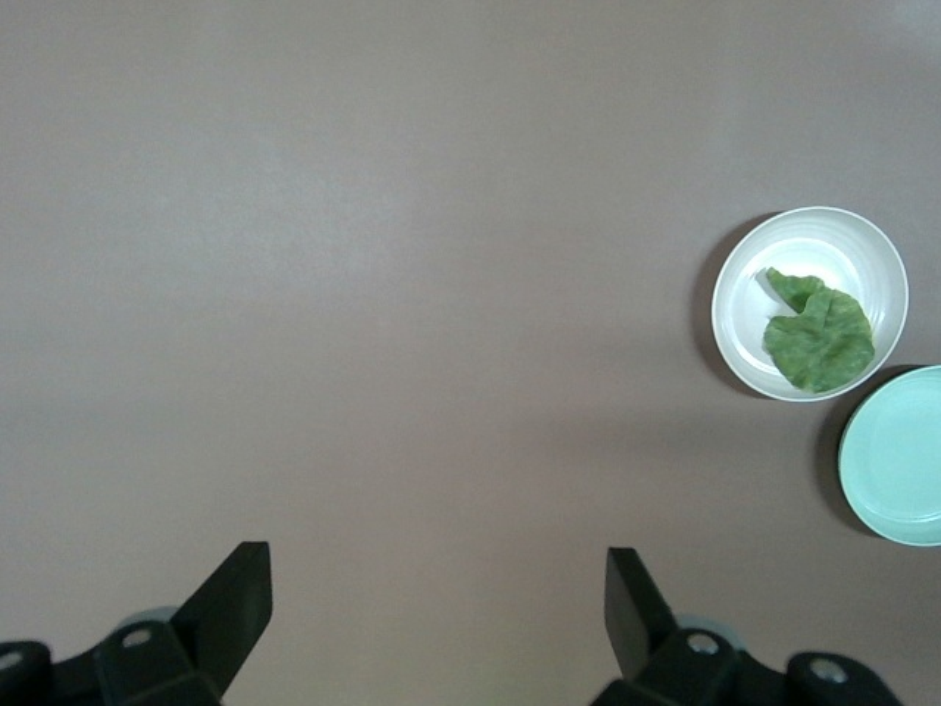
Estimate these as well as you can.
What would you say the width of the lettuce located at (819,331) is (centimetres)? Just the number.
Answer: 11
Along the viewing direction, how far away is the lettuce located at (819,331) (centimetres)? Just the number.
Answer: 58
